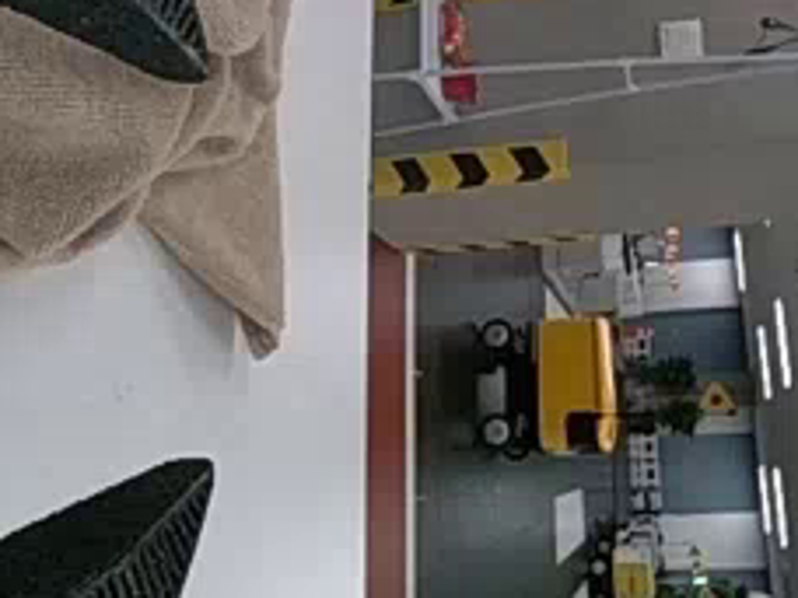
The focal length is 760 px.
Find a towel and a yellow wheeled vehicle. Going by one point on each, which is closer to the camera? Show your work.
Towel: pixel (50, 145), depth ~ 28.6 cm
Yellow wheeled vehicle: pixel (547, 396), depth ~ 413.9 cm
Compare the depths: 28.6 < 413.9
Closer: towel
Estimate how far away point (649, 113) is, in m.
2.245
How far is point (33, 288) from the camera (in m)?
0.312
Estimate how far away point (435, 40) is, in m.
2.126
